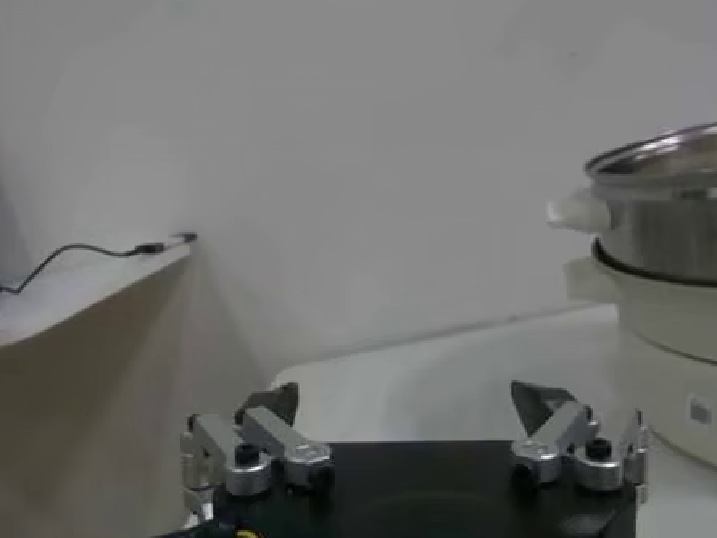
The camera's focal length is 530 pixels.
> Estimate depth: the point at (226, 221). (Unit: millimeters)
746 millimeters
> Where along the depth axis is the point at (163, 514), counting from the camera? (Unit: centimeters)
88.8 centimeters
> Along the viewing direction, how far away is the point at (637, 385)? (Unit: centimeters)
41.6 centimeters
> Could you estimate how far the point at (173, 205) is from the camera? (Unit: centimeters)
75.2 centimeters
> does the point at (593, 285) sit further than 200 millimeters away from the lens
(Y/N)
Y
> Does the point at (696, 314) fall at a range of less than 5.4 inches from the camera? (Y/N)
N
